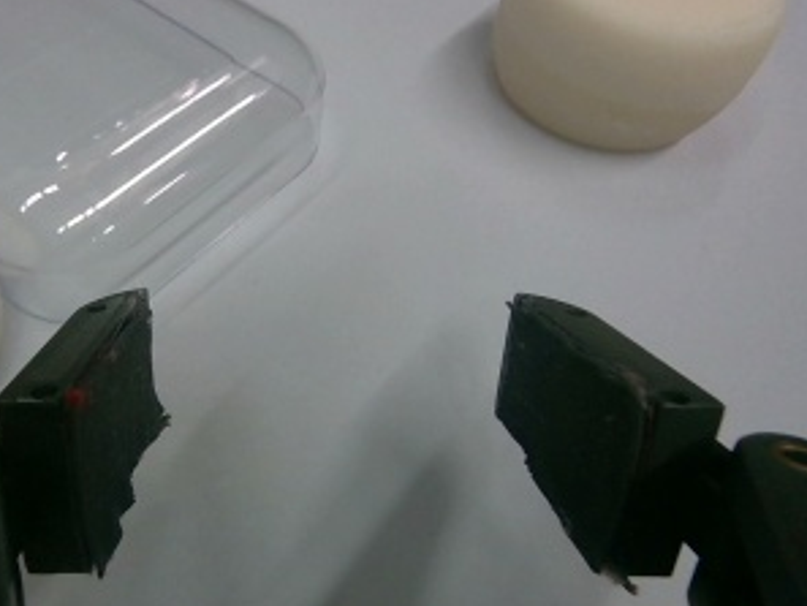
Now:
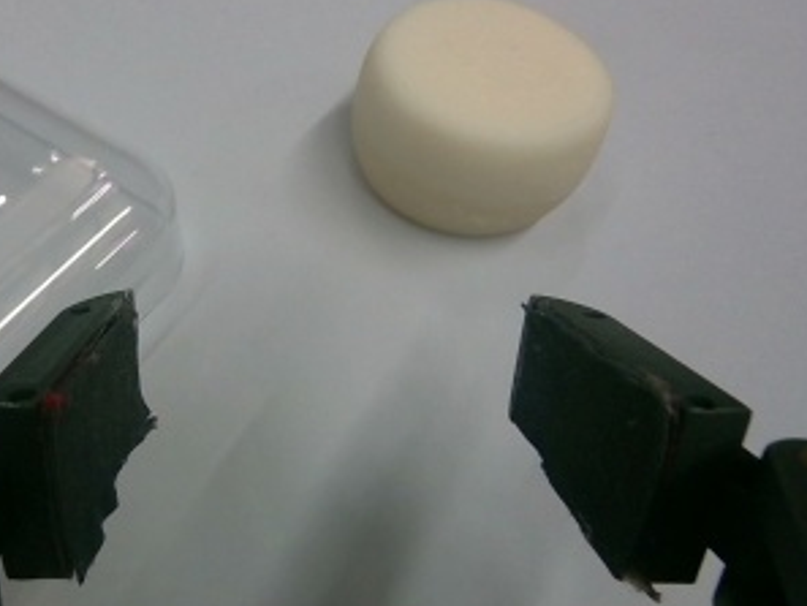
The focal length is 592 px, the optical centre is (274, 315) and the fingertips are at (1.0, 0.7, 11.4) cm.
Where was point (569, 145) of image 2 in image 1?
[735, 45]
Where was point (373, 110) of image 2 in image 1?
out of view
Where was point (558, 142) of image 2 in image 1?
[724, 40]
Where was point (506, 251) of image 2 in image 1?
[643, 170]
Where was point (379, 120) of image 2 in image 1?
[527, 5]
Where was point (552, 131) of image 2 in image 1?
[720, 28]
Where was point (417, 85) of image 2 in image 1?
out of view
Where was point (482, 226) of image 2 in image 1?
[624, 136]
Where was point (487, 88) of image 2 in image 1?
out of view
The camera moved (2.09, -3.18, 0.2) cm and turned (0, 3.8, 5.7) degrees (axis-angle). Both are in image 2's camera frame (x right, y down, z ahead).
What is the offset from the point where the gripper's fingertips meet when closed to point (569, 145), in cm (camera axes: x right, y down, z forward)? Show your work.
Same point in image 1: (735, 45)
Lens distortion: small
With the camera's turn undone = (735, 45) rotated by (0, -3.8, -5.7) degrees = (648, 17)
Shift in y = 17 - 145 = -128 px
Pixels from centre = 17 - 315 = -298 px
Depth = (focal length * move down - pixels from centre * move ahead) / shift = (592 * (-3.18) - (-298) * 0.2) / (-128) = (-1882.56 - (-59.6)) / (-128) = -1822.96 / (-128) = 14.2 cm
Right of the camera = (x - centre x) * depth / focal length = (569 - 274) * 14.2 / 592 = 7.1 cm
Down from the camera = (y - centre y) * depth / focal length = (145 - 315) * 14.2 / 592 = -4.1 cm
Offset = (right, down, depth) - fingertips = (7.1, -4.1, 14.2) - (1.0, 0.7, 11.4) = (6.1, -4.8, 2.8) cm
Is that point where the fingertips would close? no
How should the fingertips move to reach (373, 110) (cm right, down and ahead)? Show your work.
Same point in image 1: out of view, so can't triangulate
Estimated depth ~ 15.1 cm
Right of the camera = (x - centre x) * depth / focal length = (373 - 274) * 15.1 / 592 = 2.5 cm
Down from the camera = (y - centre y) * depth / focal length = (110 - 315) * 15.1 / 592 = -5.2 cm
Offset = (right, down, depth) - fingertips = (2.5, -5.2, 15.1) - (1.0, 0.7, 11.4) = (1.5, -5.9, 3.7) cm
Is that point where the fingertips would close? no
